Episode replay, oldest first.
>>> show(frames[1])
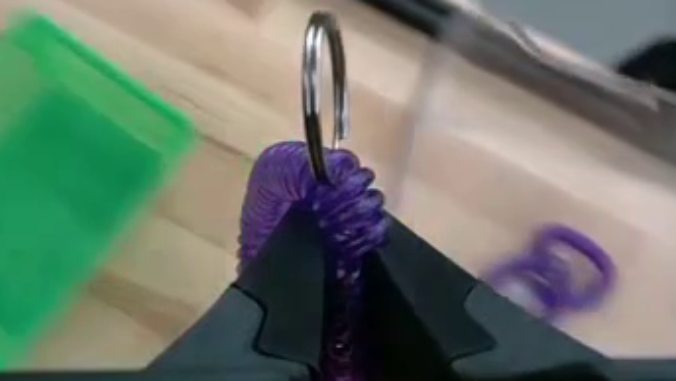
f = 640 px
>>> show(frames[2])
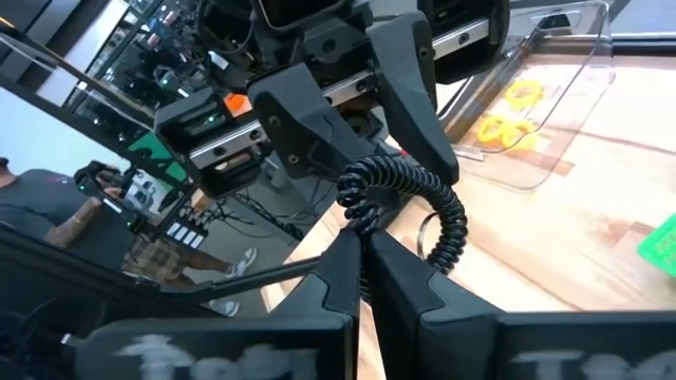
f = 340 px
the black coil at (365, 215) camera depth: 0.099 metres
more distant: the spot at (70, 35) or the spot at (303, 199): the spot at (70, 35)
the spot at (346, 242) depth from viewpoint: 0.094 metres
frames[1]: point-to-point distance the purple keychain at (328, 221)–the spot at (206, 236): 0.275 metres
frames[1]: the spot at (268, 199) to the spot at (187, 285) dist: 0.254 metres
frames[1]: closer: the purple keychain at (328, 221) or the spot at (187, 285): the purple keychain at (328, 221)
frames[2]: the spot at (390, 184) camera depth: 0.109 metres
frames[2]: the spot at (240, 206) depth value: 1.672 metres
